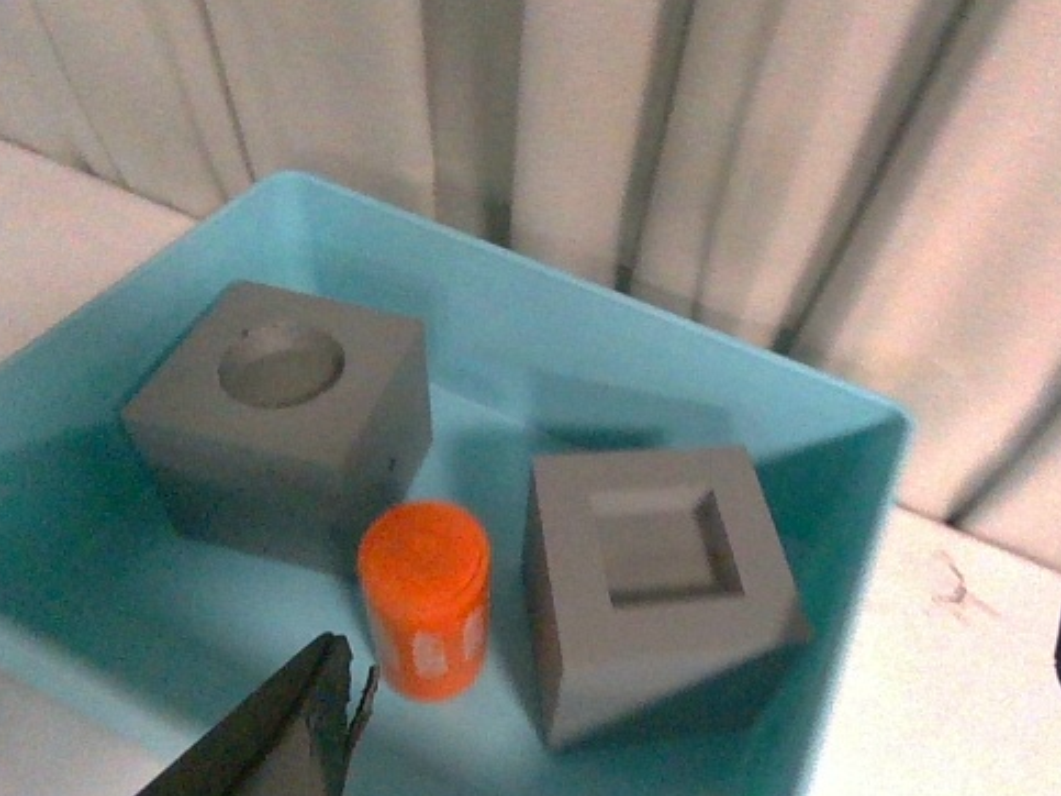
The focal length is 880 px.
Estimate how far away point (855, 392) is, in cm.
37.1
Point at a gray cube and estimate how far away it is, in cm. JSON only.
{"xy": [282, 423], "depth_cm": 34.4}
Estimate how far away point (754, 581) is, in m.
0.322
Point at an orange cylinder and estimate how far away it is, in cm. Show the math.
Pixel: (425, 555)
Opposite edges: (365, 601), (488, 601)
Size in pixels = 488 - 365 = 123 px
Physical size ≈ 4.4 cm
Depth = focal length × physical size / size in pixels = 880 × 4.4 / 123 = 31.5 cm
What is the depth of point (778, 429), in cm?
39.7
